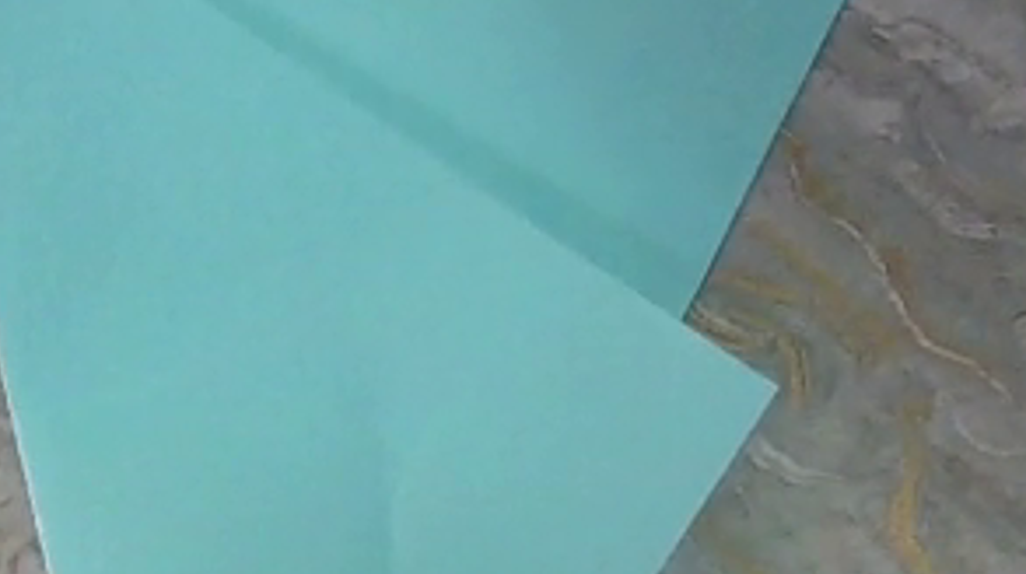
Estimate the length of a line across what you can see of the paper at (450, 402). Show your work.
Physical span: about 6.7 cm
Edge pixels: (32, 498), (704, 344)
Span in the image = sqrt((704 - 32)^2 + (498 - 344)^2) = 689 px
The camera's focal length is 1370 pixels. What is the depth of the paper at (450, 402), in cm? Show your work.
Depth = focal length * physical span / span in the image = 1370 * 6.7 / 689 = 13.3 cm
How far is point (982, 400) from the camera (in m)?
0.150
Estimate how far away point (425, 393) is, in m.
0.132
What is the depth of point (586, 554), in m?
0.133
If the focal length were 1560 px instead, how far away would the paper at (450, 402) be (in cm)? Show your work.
Depth = focal length * physical span / span in the image = 1560 * 6.7 / 689 = 15.2 cm
